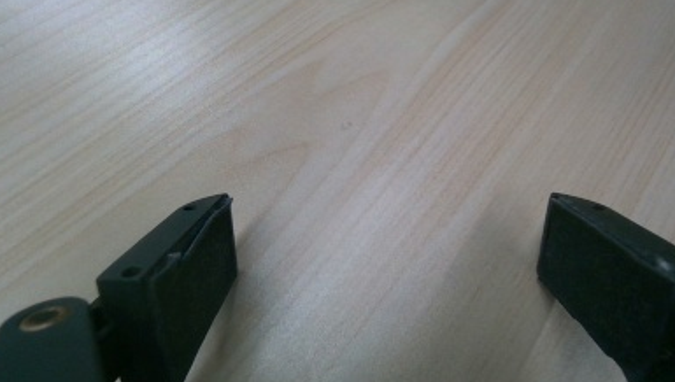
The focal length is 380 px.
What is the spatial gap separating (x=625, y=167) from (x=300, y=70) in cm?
11.3

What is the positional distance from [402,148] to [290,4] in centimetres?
8.3

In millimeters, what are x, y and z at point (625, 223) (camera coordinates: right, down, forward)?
(54, 6, 69)

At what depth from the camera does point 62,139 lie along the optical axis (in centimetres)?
12.9

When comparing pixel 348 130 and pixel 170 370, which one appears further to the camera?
pixel 348 130

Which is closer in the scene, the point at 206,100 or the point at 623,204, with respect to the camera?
the point at 623,204

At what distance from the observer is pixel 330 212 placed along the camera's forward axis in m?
0.113

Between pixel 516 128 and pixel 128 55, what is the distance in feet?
0.472

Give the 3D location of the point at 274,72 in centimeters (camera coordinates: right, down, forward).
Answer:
(-2.3, -4.3, 14.0)

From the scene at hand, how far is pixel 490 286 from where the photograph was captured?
10.1cm

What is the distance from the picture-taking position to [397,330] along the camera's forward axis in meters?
0.097

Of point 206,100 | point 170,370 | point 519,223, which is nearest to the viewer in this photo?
point 170,370

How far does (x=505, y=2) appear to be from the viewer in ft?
0.510

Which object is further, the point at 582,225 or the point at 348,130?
the point at 348,130

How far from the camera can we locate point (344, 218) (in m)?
0.112

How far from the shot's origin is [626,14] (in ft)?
0.494

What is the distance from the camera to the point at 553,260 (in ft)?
0.282

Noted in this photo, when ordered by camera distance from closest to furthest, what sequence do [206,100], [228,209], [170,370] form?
[170,370] < [228,209] < [206,100]

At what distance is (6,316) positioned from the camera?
10.2cm

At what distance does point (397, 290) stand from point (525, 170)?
0.057 m

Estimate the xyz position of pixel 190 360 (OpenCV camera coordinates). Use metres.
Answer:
(-0.027, 0.031, 0.071)

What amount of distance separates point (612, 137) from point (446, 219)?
2.61 inches

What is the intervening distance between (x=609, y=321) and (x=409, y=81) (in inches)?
3.84
